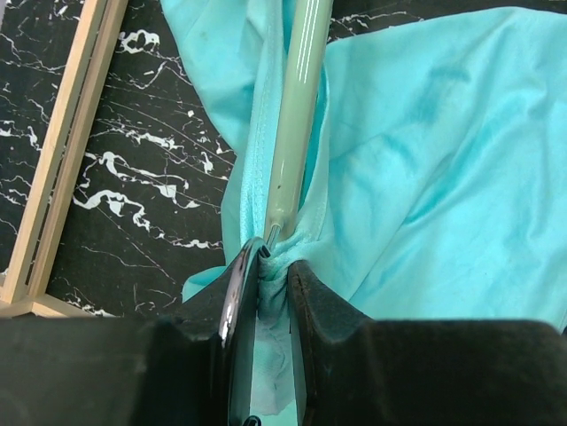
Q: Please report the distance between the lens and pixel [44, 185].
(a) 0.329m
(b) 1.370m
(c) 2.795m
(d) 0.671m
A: a
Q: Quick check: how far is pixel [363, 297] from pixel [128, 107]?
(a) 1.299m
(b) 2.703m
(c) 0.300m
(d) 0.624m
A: c
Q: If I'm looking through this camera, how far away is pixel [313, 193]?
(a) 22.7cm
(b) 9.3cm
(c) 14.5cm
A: c
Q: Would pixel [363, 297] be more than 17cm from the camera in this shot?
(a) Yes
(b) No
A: a
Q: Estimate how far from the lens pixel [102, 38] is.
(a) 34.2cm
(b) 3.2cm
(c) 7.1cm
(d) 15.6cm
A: a
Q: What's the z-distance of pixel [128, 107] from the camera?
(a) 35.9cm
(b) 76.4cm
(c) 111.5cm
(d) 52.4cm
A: a
